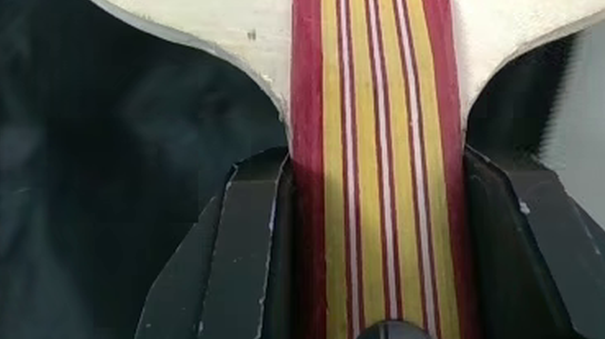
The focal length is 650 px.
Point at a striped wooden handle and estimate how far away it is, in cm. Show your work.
Position in the image: (377, 144)
Endpoints: (301, 236), (466, 231)
Apparent span = sqrt((466 - 301)^2 + (236 - 231)^2) = 165 px
Real span: about 2.1 cm
Depth = focal length * real span / apparent span = 650 * 2.1 / 165 = 8.3 cm
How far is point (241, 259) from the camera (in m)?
0.068
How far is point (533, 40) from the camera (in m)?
0.101
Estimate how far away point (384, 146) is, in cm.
8.6
